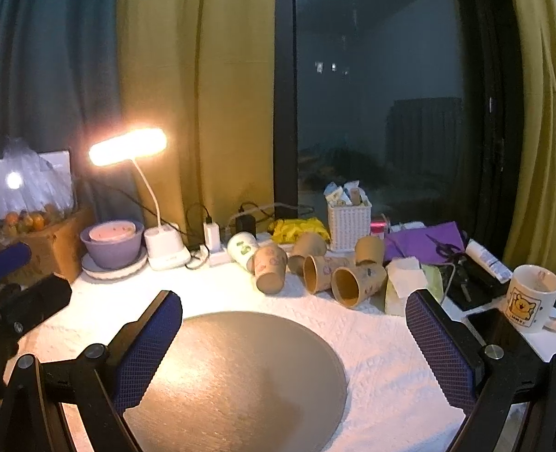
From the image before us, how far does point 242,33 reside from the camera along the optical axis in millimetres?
496

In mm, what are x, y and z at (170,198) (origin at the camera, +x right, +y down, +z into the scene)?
(-264, -65, 659)

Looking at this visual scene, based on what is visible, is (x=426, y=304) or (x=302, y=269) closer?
(x=426, y=304)

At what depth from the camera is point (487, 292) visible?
0.424 metres

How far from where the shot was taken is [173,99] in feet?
1.792

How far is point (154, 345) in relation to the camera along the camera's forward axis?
0.283ft

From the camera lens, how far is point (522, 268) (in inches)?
14.13

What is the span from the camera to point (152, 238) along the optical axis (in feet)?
2.057

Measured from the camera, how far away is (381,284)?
1.595 feet

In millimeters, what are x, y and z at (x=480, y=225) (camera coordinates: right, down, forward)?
(872, 7, 1004)

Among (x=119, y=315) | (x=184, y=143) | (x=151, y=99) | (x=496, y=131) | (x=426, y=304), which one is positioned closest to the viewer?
(x=426, y=304)

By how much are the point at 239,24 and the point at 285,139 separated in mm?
323

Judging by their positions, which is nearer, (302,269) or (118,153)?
(118,153)

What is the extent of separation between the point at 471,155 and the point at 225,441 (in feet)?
3.934

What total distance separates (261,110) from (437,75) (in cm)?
63.2

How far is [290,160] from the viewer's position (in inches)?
29.49

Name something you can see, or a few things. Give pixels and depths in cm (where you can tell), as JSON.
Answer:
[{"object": "purple cloth", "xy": [425, 243], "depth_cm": 61.2}, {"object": "cartoon mug", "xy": [531, 298], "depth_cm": 30.2}, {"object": "purple bowl", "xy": [112, 250], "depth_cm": 56.4}, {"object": "dark window", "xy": [381, 60]}, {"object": "lit desk lamp", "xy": [128, 148], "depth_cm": 48.2}, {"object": "white basket", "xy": [349, 226], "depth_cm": 67.6}]

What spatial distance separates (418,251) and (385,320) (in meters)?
0.232
